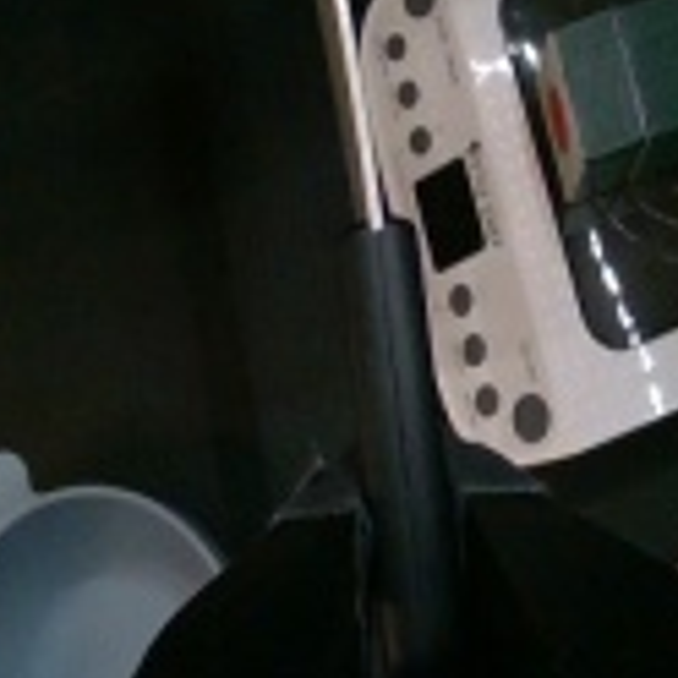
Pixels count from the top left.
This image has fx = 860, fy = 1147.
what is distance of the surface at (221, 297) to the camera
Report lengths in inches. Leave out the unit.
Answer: 13.2
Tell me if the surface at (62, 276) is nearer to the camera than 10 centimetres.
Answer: No
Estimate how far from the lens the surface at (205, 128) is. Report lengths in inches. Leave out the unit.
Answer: 13.7
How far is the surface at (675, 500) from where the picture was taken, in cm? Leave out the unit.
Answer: 30.1
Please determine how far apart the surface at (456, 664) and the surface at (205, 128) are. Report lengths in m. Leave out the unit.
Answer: 0.267
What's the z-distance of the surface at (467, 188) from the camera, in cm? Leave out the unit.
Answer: 31.2
